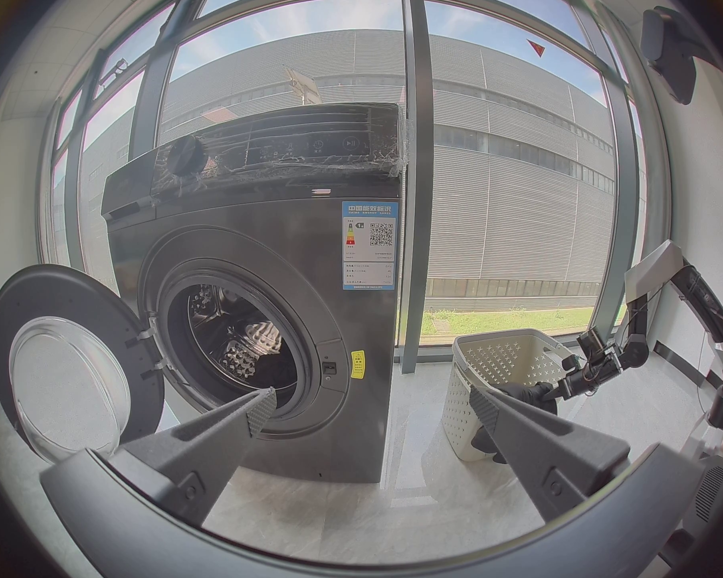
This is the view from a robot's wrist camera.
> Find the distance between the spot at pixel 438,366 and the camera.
98.5 centimeters.
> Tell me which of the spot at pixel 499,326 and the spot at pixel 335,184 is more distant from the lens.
The spot at pixel 499,326.
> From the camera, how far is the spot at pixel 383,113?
19.9 centimeters.
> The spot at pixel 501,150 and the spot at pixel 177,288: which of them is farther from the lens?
The spot at pixel 501,150.
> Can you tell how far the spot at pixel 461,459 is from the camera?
50.3 centimeters.
